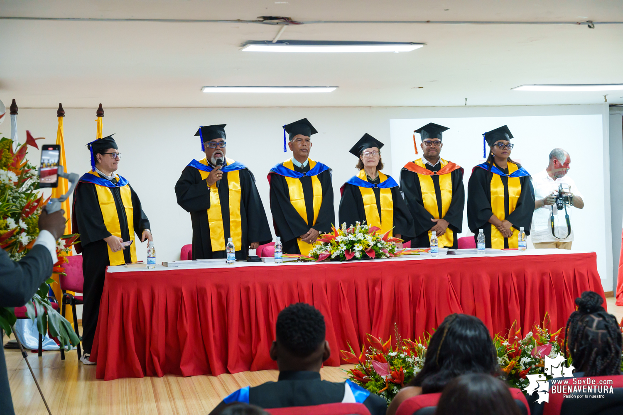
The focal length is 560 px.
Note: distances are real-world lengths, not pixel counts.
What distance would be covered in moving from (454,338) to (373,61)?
4.27 m

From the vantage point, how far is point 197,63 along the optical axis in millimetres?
5270

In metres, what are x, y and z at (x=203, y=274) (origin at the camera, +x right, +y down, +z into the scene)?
(-0.79, 0.49, 4.13)

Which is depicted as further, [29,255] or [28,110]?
[28,110]

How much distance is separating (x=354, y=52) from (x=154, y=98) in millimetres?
2866

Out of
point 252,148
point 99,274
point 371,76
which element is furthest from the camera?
point 252,148

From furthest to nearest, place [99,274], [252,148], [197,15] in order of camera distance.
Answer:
[252,148]
[99,274]
[197,15]

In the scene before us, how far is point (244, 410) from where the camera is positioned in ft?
3.62

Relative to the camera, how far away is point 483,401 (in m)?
1.14

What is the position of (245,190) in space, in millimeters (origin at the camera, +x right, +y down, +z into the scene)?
(-618, -158, 5297)

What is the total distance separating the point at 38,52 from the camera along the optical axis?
465 cm

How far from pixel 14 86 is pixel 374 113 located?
4.60 meters

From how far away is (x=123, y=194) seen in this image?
511cm

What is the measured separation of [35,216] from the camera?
7.62 ft

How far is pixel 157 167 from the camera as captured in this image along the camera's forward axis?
24.4ft

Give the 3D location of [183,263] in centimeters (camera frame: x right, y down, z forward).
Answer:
(-96, 42, 422)

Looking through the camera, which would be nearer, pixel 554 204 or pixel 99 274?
pixel 99 274

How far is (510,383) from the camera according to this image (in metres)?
2.54

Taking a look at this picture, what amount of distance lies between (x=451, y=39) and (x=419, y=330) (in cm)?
243

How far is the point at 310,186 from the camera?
5480 mm

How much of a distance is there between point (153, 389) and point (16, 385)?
46.8 inches

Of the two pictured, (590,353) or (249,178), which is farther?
(249,178)

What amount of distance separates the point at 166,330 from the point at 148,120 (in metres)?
4.02
